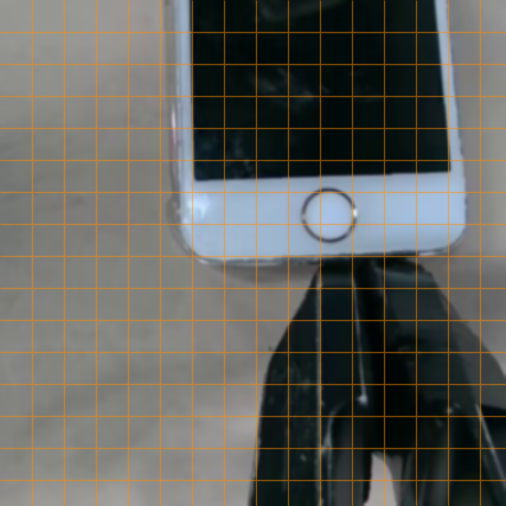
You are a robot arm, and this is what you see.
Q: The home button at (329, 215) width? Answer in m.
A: 0.011 meters
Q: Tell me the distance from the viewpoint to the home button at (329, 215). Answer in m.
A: 0.087 meters
